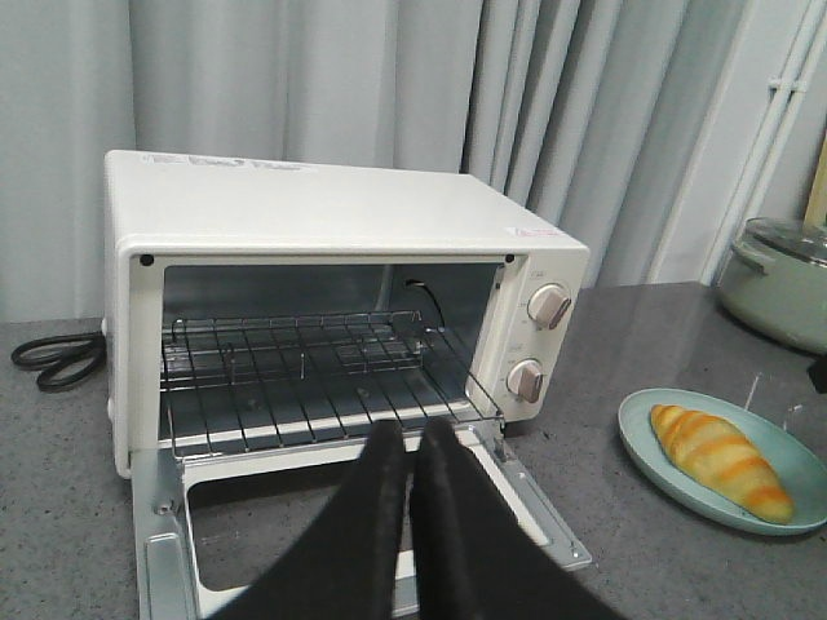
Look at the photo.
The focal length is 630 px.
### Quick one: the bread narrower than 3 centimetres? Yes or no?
no

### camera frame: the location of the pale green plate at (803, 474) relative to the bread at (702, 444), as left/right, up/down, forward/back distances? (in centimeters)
10.6 centimetres to the right, 3.4 centimetres down, 2.2 centimetres forward

